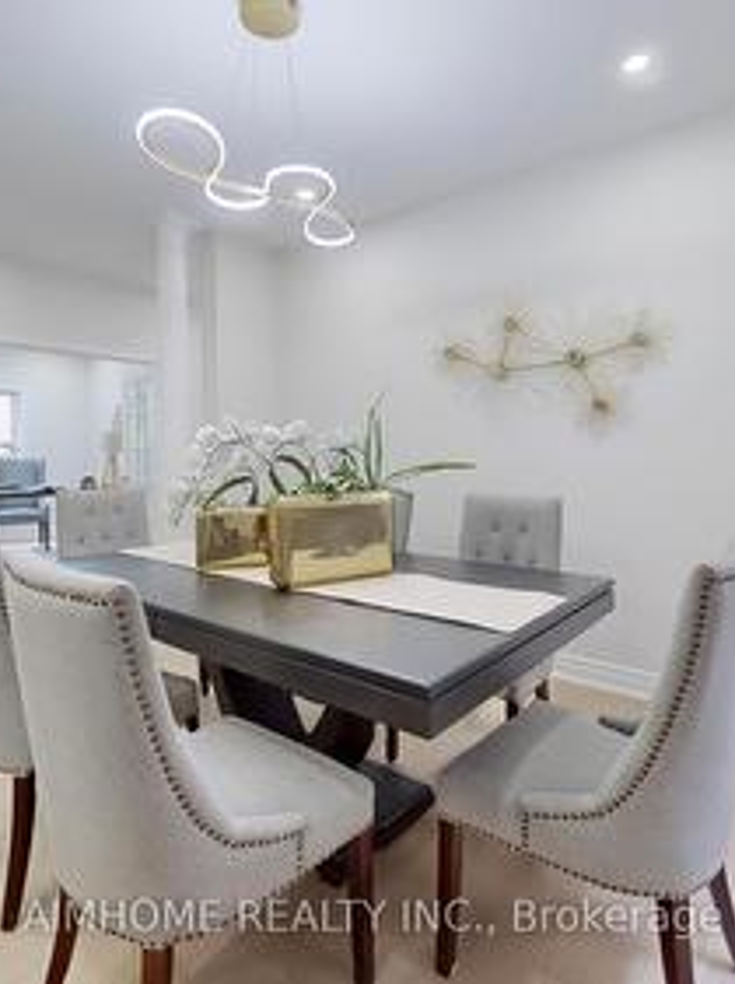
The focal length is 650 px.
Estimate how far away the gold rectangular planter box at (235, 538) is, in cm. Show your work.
Edges: (194, 538), (266, 538)
Real size ≈ 22.2 cm
Size in the image = 266 - 194 = 72 px
Distance from the camera = focal length × real size / size in the image = 650 × 22.2 / 72 = 200.4 cm
